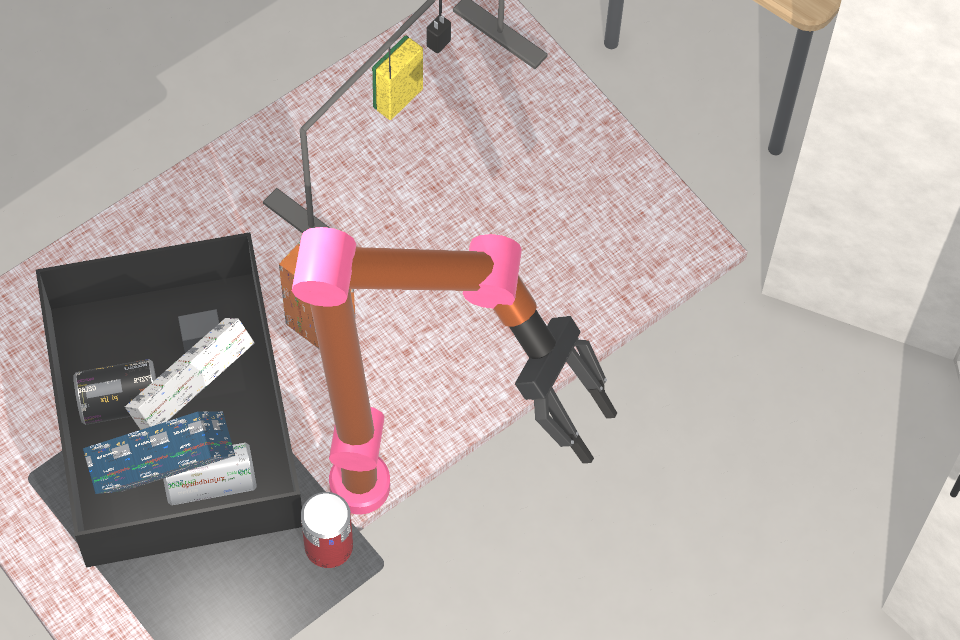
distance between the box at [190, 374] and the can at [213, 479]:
0.5 feet
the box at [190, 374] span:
0.7 feet
